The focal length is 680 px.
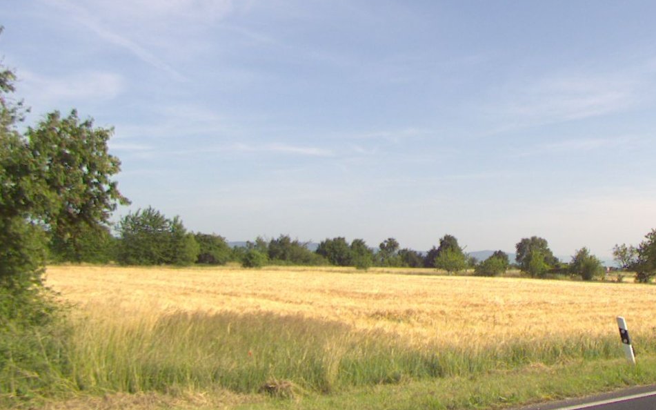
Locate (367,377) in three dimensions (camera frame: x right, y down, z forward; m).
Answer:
(0.66, 2.74, 11.09)

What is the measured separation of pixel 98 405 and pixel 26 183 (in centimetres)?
967

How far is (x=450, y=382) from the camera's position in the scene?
10.2m

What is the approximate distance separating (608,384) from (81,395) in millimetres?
7232

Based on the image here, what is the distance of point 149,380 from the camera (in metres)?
9.82

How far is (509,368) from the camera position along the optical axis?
12.6m

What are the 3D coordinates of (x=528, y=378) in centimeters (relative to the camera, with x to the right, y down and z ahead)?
(309, 257, 1014)

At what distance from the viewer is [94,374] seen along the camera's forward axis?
375 inches

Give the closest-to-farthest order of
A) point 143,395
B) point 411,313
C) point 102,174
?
point 143,395, point 102,174, point 411,313

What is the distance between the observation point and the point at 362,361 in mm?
11334

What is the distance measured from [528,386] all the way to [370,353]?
128 inches

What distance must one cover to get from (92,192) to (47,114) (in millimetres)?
3148

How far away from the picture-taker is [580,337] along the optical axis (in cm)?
1485

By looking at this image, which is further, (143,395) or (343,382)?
(343,382)

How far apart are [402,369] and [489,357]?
2.44 m

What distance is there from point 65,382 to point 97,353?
587mm

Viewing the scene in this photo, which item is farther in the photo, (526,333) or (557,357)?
(526,333)

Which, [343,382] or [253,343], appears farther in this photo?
[253,343]

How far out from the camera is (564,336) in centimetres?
1614

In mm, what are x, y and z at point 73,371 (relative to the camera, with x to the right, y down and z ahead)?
(-3437, 2189, 9565)

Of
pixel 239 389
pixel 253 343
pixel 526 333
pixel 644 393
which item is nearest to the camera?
pixel 644 393

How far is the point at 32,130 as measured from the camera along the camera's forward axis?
18.9 metres

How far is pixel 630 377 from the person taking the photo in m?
9.62
